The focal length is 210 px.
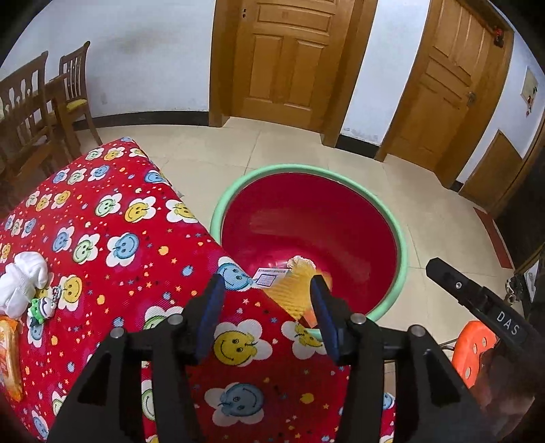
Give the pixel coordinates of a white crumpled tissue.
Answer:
(24, 276)

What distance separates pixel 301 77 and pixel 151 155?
1.202 meters

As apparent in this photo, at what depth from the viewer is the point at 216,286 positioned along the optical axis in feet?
0.331

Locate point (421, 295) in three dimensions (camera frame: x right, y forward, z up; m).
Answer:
(0.722, 0.768, -0.333)

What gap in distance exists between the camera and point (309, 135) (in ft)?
5.018

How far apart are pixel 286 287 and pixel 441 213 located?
5.004 ft

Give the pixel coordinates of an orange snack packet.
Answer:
[10, 358]

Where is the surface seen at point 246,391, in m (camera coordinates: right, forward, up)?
(-0.015, 0.103, -0.107)

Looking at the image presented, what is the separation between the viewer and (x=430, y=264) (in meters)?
0.138

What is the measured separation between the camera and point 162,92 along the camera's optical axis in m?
1.222

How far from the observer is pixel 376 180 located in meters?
1.286

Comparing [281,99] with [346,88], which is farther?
[281,99]

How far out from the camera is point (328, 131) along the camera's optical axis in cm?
138.9

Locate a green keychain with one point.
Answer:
[41, 305]

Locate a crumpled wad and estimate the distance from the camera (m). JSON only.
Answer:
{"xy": [301, 262], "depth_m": 0.442}

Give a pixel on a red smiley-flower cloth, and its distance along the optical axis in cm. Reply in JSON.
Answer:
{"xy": [112, 245], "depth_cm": 15.5}

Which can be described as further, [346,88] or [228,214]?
[346,88]

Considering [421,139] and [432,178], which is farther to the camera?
[432,178]

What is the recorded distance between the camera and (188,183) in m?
1.036

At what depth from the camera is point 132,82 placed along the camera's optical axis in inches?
44.01

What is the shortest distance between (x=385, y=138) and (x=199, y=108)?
142.5 centimetres

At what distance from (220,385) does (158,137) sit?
1.619 metres

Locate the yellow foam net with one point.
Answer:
(290, 290)
